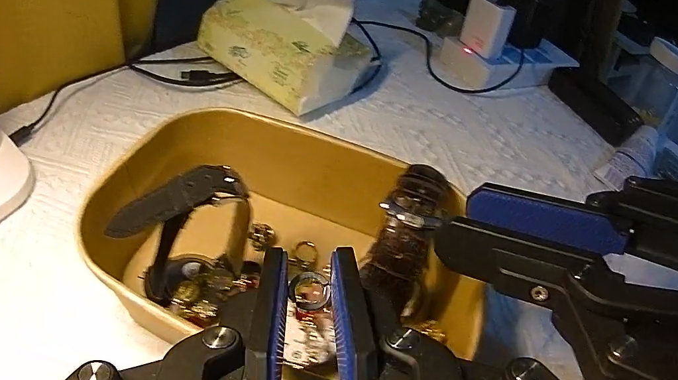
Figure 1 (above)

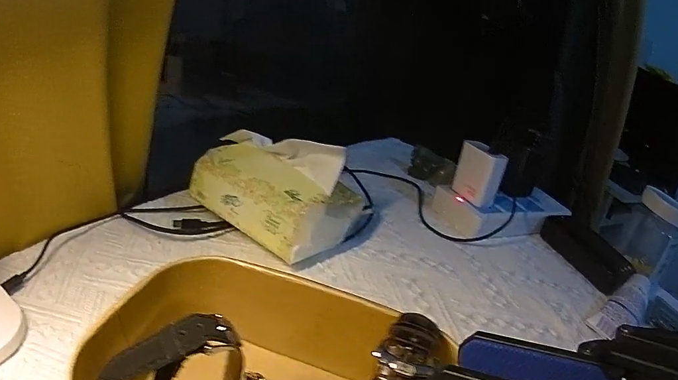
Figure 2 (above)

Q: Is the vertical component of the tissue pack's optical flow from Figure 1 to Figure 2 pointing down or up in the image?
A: down
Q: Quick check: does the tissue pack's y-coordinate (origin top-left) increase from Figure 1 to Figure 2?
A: yes
